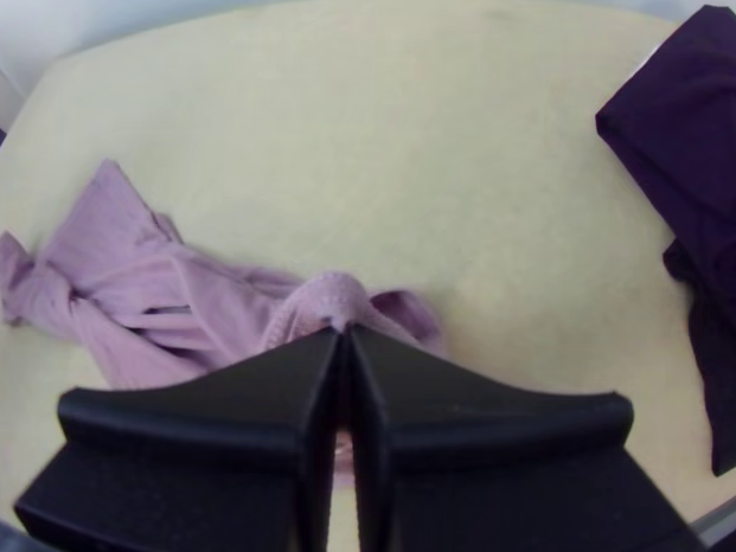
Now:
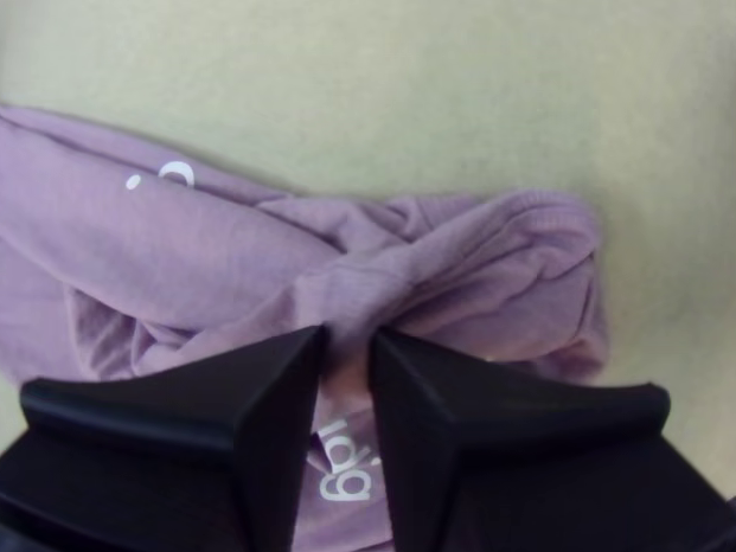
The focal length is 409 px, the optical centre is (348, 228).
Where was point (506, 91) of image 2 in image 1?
[410, 204]
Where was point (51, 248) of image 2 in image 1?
[132, 305]
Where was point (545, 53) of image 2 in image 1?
[435, 177]
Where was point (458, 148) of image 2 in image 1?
[381, 240]
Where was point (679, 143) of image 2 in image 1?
[531, 213]
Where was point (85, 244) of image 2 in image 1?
[160, 300]
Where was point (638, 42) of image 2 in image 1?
[500, 155]
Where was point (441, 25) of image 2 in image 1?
[373, 171]
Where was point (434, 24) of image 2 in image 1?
[369, 170]
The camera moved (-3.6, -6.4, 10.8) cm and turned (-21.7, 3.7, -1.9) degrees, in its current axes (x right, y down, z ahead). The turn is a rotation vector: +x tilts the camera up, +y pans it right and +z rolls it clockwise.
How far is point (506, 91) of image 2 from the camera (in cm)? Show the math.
Match in image 1: (410, 204)
Lens distortion: too large to triangulate
Depth by eye ≈ 14.9 cm
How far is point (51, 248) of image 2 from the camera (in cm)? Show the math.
Match in image 1: (132, 305)
Lens distortion: too large to triangulate
Depth by eye ≈ 17.1 cm
